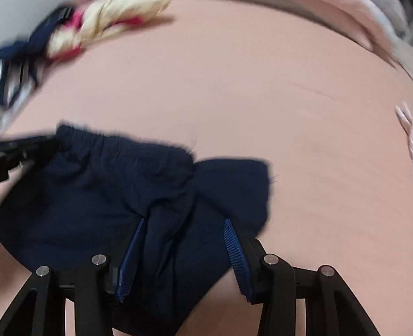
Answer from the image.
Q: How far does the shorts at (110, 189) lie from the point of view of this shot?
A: 5.4 inches from the camera.
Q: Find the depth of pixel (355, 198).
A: That's 5.3 inches.
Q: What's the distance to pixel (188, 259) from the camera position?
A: 4.5 inches.
